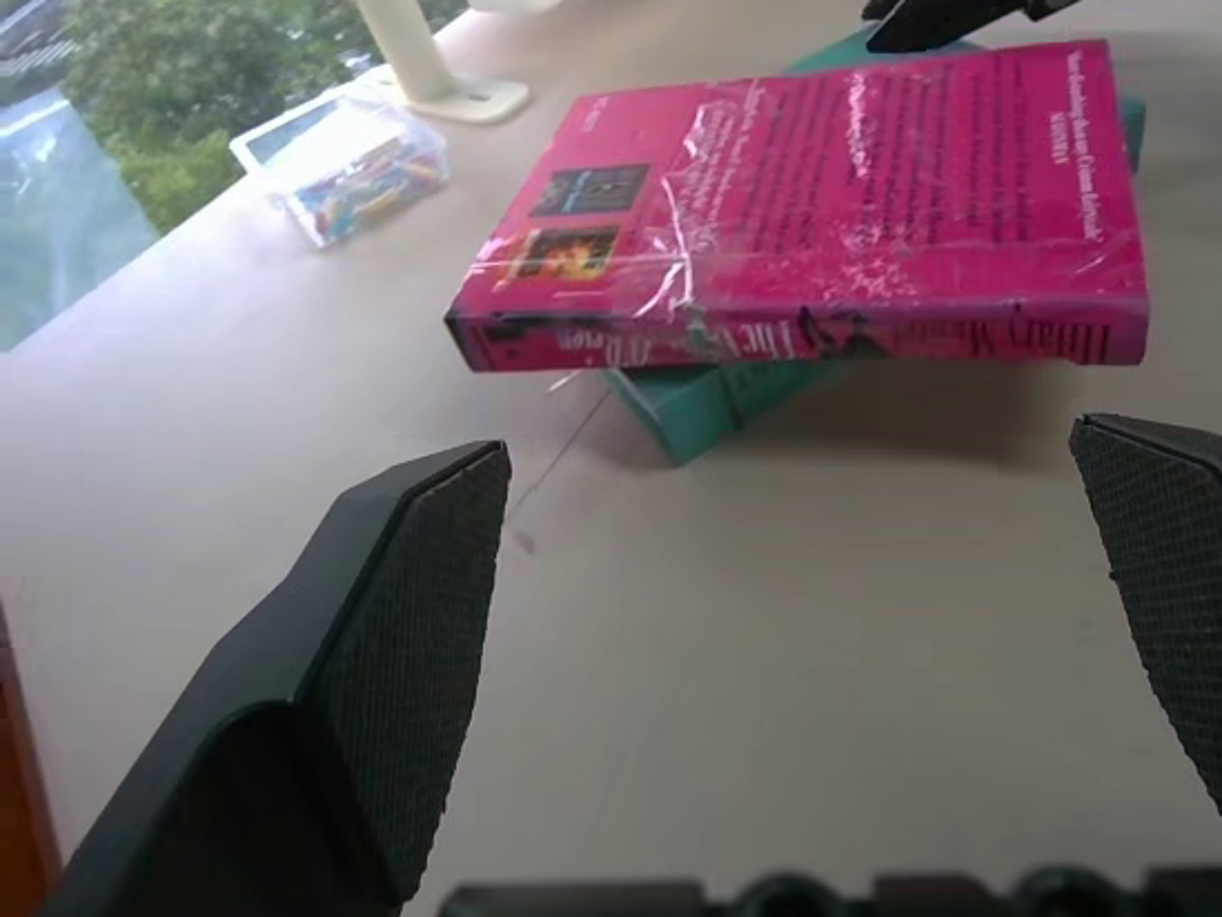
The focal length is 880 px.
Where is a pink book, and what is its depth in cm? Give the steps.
Pixel: (824, 199)
Edges: (509, 211), (1134, 202)
Span in the image = sqrt((1134 - 509)^2 + (211 - 202)^2) = 625 px
Physical span: about 21.7 cm
Depth = focal length * physical span / span in the image = 880 * 21.7 / 625 = 30.6 cm
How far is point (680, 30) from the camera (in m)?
0.562
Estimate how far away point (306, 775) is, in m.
0.062
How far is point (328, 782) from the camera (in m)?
0.062
